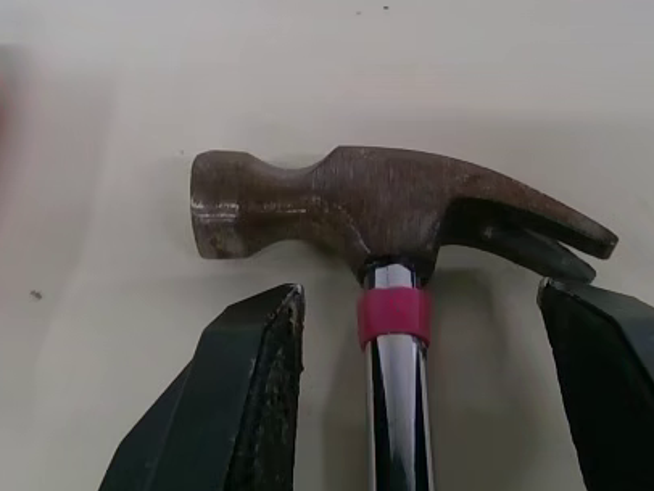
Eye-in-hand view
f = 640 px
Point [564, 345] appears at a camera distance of 10 cm.
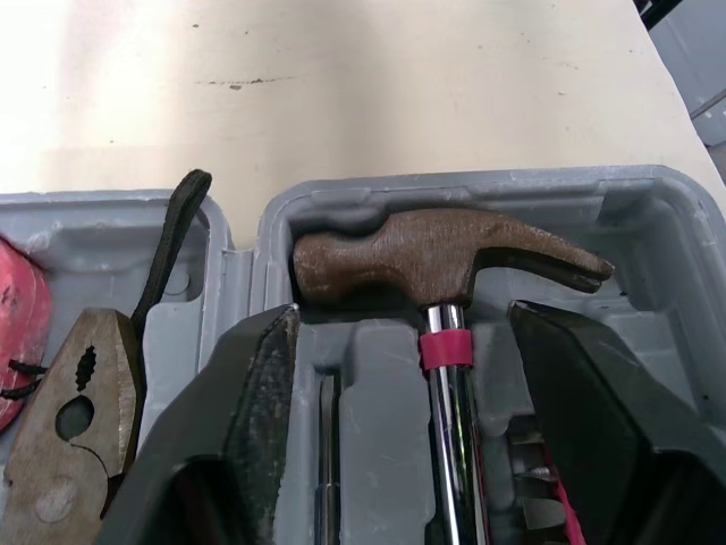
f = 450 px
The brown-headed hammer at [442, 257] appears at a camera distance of 11 cm.
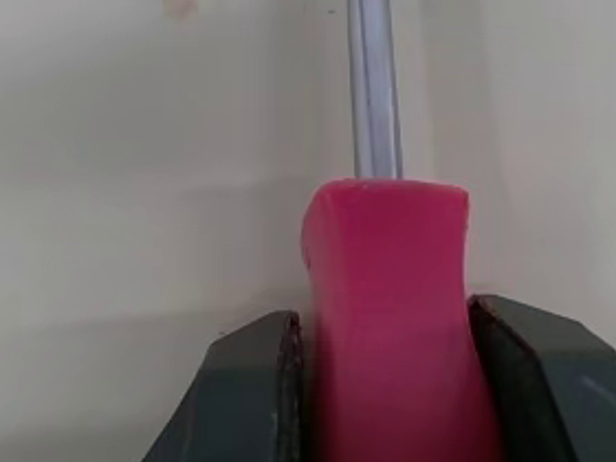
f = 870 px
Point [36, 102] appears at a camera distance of 12 cm.
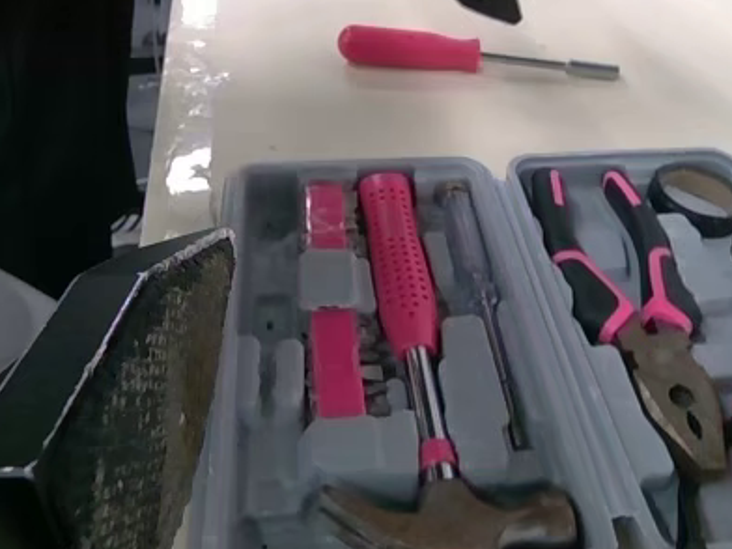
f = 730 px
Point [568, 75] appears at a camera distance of 43 cm.
